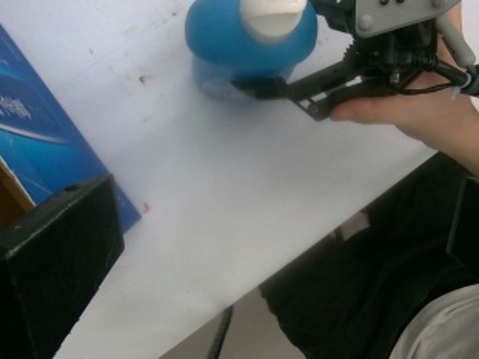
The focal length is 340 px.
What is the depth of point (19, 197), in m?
0.345
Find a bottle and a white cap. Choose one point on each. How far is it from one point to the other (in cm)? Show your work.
Bottle: pixel (250, 25), depth ≈ 18.1 cm
White cap: pixel (271, 8), depth ≈ 17.0 cm
Gap in the image plane ≈ 1.2 cm
Depth gap = 18.1 - 17.0 = 1.1 cm
Total distance = sqrt(gap in the image plane^2 + depth gap^2) = sqrt(1.2^2 + 1.1^2) = 1.6 cm
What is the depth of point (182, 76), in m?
0.355
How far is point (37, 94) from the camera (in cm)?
29.9
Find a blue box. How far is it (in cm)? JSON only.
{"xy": [36, 148], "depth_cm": 23.4}
